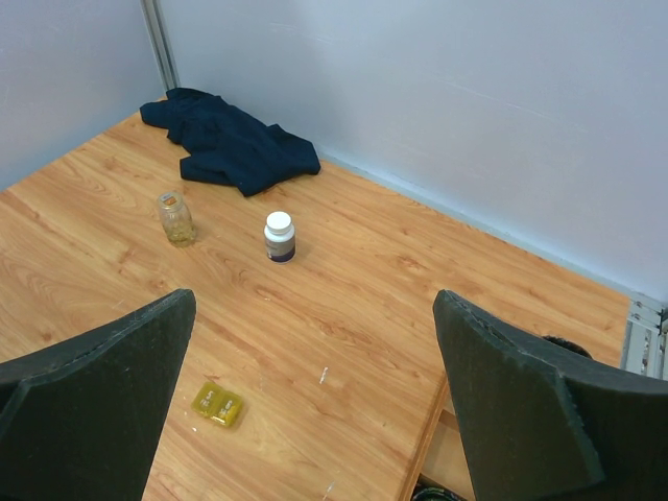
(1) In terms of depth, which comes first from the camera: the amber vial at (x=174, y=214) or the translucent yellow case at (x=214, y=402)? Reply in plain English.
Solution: The translucent yellow case is closer.
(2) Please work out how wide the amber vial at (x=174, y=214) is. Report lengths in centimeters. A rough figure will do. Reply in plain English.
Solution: Around 5 cm, I'd say.
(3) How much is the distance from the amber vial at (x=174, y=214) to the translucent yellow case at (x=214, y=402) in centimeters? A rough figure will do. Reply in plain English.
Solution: Around 31 cm.
